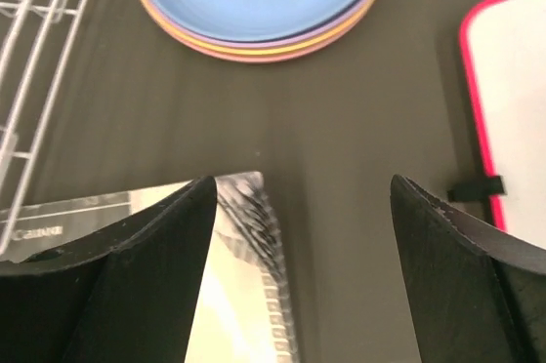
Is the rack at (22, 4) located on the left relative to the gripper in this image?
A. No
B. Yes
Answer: B. Yes
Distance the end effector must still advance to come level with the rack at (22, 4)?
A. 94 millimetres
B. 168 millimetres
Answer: B. 168 millimetres
